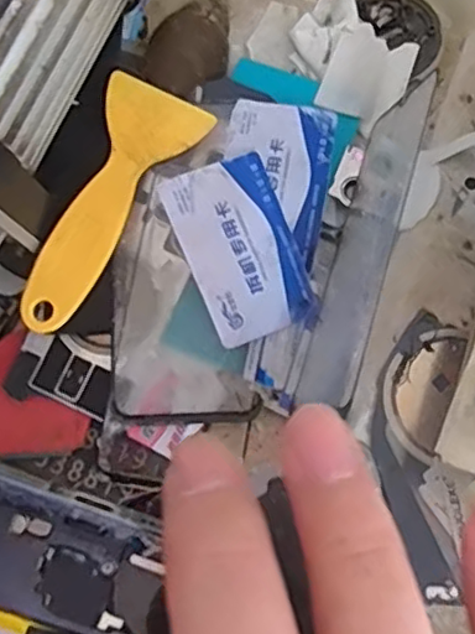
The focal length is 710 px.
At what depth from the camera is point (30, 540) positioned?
0.523 ft

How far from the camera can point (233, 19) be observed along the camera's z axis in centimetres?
40.7

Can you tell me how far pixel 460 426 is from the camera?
0.713 feet

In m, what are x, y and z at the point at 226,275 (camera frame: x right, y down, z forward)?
(-0.004, -0.020, 0.336)

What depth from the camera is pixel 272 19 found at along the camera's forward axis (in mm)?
402

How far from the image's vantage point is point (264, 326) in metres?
0.34

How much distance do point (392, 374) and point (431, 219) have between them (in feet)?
0.22

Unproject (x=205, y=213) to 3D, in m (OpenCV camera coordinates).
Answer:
(-0.014, -0.050, 0.339)

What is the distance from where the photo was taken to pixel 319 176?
13.62 inches

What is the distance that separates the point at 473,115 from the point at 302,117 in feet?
0.30

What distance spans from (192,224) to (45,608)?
0.21m

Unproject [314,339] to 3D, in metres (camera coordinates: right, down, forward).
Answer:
(0.038, 0.010, 0.345)

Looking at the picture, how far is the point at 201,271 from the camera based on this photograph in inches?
13.23

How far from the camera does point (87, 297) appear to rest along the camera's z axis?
0.35 meters

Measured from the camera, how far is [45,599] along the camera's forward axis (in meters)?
0.16

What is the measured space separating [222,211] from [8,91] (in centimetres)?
10.8
